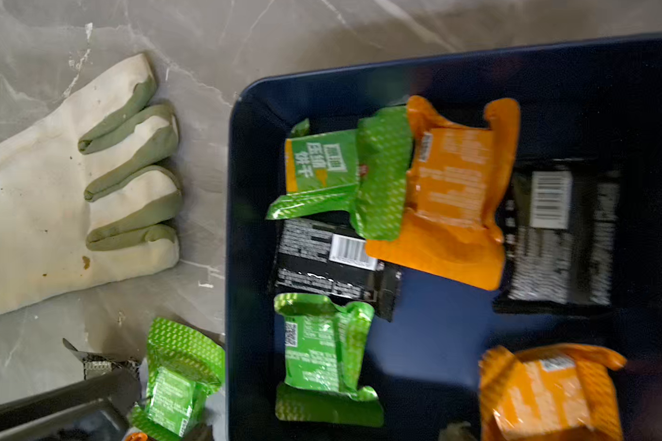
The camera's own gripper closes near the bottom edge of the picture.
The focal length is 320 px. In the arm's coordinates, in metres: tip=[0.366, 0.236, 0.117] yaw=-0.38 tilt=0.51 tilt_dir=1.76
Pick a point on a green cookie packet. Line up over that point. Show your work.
Green cookie packet: at (326, 330)
Where the gripper would land: (366, 347)
Offset right in the image: about -0.022 m
Offset up in the image: about 0.009 m
Image right, in the arm's axes = (cos(yaw), sin(yaw)) = (cos(-0.38), sin(-0.38)) = (0.929, -0.371)
Image up, in the arm's axes = (-sin(yaw), cos(yaw)) = (0.371, 0.929)
Move = offset right * image right + offset up * image up = -0.022 * (0.929, -0.371) + 0.009 * (0.371, 0.929) = (-0.017, 0.017) m
Goal = tip + move = (0.366, 0.236) + (-0.017, 0.017) = (0.349, 0.253) m
Length of the move = sqrt((-0.017)^2 + 0.017^2) = 0.024 m
Lined up to begin with (within 0.02 m)? 0.024 >= 0.02, so no
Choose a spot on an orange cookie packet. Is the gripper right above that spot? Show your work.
Orange cookie packet: at (548, 391)
Where the gripper would land: (366, 347)
Offset right in the image: about 0.089 m
Offset up in the image: about -0.009 m
Image right, in the arm's axes = (cos(yaw), sin(yaw)) = (cos(-0.38), sin(-0.38)) = (0.929, -0.371)
Image up, in the arm's axes = (-sin(yaw), cos(yaw)) = (0.371, 0.929)
Move = offset right * image right + offset up * image up = 0.089 * (0.929, -0.371) + (-0.009) * (0.371, 0.929) = (0.079, -0.041) m
Goal = tip + move = (0.366, 0.236) + (0.079, -0.041) = (0.445, 0.195) m
Length of the move = sqrt(0.079^2 + (-0.041)^2) = 0.089 m
Lined up (within 0.02 m)? 0.089 >= 0.02, so no
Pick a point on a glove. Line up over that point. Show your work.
Glove: at (60, 201)
Where the gripper would land: (366, 347)
Offset right in the image: about -0.247 m
Offset up in the image: about 0.088 m
Image right, in the arm's axes = (cos(yaw), sin(yaw)) = (cos(-0.38), sin(-0.38)) = (0.929, -0.371)
Image up, in the arm's axes = (-sin(yaw), cos(yaw)) = (0.371, 0.929)
Move = offset right * image right + offset up * image up = -0.247 * (0.929, -0.371) + 0.088 * (0.371, 0.929) = (-0.197, 0.173) m
Goal = tip + move = (0.366, 0.236) + (-0.197, 0.173) = (0.169, 0.409) m
Length of the move = sqrt((-0.197)^2 + 0.173^2) = 0.262 m
Lined up to begin with (within 0.02 m)? 0.262 >= 0.02, so no
